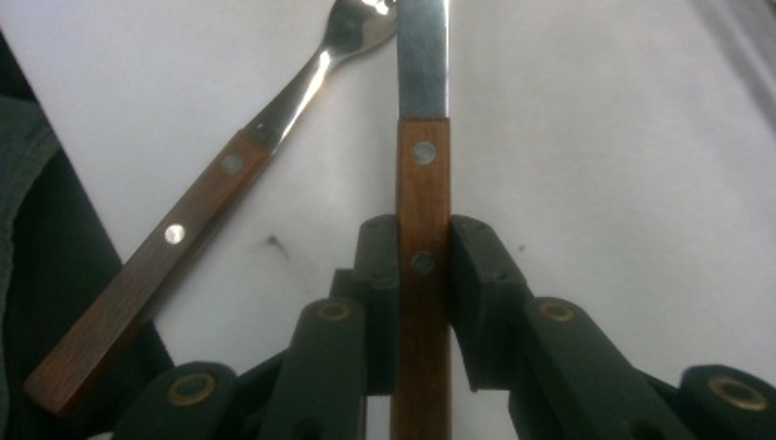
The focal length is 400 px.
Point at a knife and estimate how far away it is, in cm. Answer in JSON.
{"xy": [421, 209], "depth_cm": 8.9}
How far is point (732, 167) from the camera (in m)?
0.141
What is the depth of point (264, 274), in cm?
13.1
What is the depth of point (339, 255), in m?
0.133
